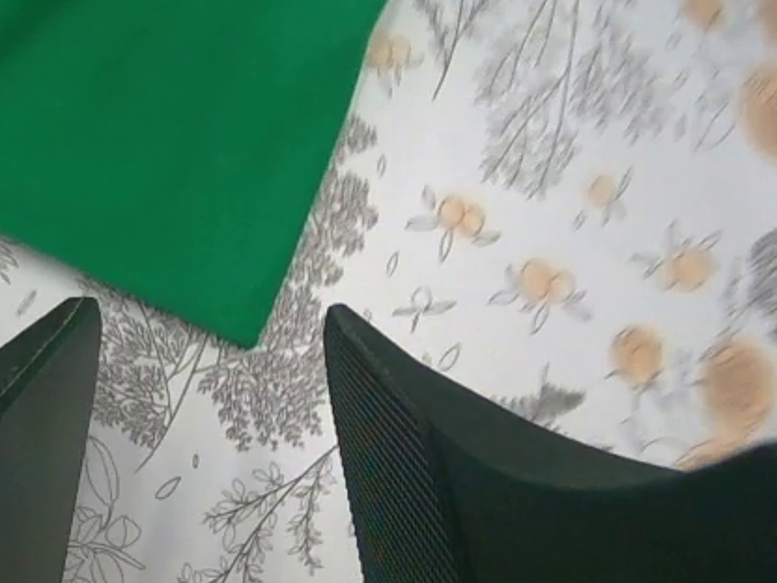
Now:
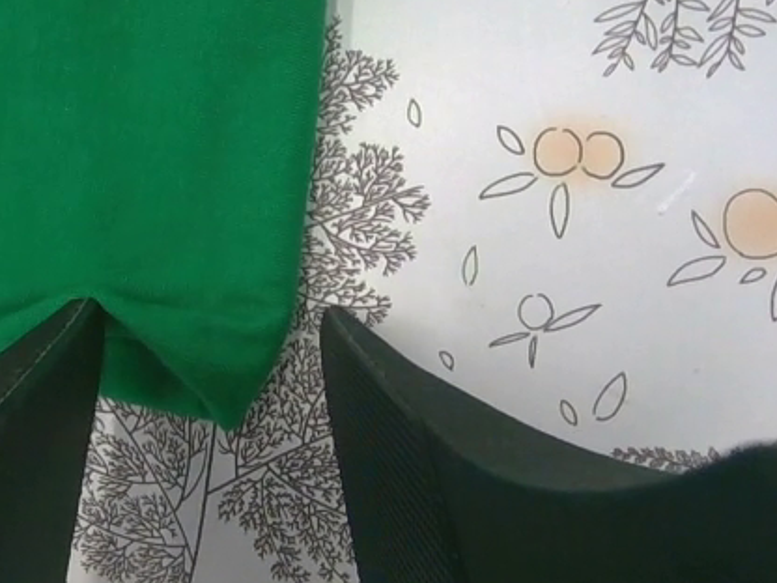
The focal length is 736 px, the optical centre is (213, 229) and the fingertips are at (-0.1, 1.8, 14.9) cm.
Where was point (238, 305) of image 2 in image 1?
[257, 264]
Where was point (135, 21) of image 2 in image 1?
[246, 57]
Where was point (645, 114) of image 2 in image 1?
[497, 207]
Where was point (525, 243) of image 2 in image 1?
[424, 259]
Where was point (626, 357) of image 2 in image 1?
[462, 336]
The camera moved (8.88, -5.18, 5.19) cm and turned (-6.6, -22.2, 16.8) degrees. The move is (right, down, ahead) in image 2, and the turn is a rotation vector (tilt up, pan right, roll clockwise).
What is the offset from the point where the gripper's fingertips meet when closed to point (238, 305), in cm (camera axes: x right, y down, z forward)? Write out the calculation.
In image 1: (257, 264)
Lens distortion: small
Corrected for the turn = (257, 264) rotated by (6.6, 22.2, -16.8) degrees = (559, 117)
Disparity in x = 559 - 238 = 321 px
Pixels from centre = 559 - 213 = 346 px
Depth = (focal length * move right - pixels from centre * move ahead) / disparity = (736 * 8.88 - 346 * 5.19) / 321 = (6535.68 - 1795.74) / 321 = 4739.94 / 321 = 14.8 cm
Right of the camera = (x - centre x) * depth / focal length = (238 - 213) * 14.8 / 736 = 0.5 cm
Down from the camera = (y - centre y) * depth / focal length = (305 - 229) * 14.8 / 736 = 1.5 cm
From the fingertips = (right, down, depth) - fingertips = (0.5, 1.5, 14.8) - (-0.1, 1.8, 14.9) = (0.6, -0.3, -0.1) cm
Between the fingers? yes
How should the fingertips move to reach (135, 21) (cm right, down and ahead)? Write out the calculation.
In image 1: (246, 57)
Lens distortion: small
Corrected for the turn = (246, 57) rotated by (6.6, 22.2, -16.8) degrees = (481, -102)
Disparity in x = 481 - 135 = 346 px
Pixels from centre = 481 - 213 = 268 px
Depth = (focal length * move right - pixels from centre * move ahead) / disparity = (736 * 8.88 - 268 * 5.19) / 346 = (6535.68 - 1390.92) / 346 = 5144.76 / 346 = 14.9 cm
Right of the camera = (x - centre x) * depth / focal length = (135 - 213) * 14.9 / 736 = -1.6 cm
Down from the camera = (y - centre y) * depth / focal length = (21 - 229) * 14.9 / 736 = -4.2 cm
From the fingertips = (right, down, depth) - fingertips = (-1.6, -4.2, 14.9) - (-0.1, 1.8, 14.9) = (-1.5, -6.0, 0.0) cm
Between the fingers? no
